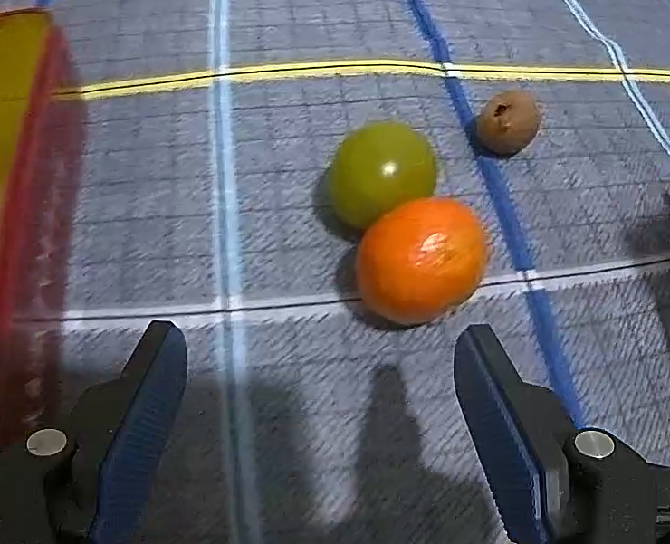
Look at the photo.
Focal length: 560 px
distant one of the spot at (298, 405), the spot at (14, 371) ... the spot at (298, 405)
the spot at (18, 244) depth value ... 0.135 m
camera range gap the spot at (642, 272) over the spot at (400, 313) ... 0.035 m
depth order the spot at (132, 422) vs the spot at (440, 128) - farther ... the spot at (440, 128)
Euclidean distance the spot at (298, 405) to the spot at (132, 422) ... 0.084 m
